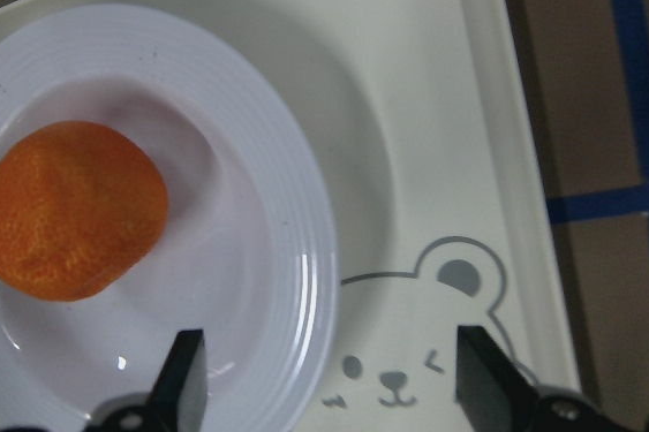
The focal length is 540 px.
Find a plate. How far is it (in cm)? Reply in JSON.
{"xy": [242, 267], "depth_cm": 24.5}
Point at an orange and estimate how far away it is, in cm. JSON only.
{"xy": [70, 207], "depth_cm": 20.8}
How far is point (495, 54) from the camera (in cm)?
20.4
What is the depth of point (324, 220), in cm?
21.1
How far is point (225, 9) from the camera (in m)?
0.242
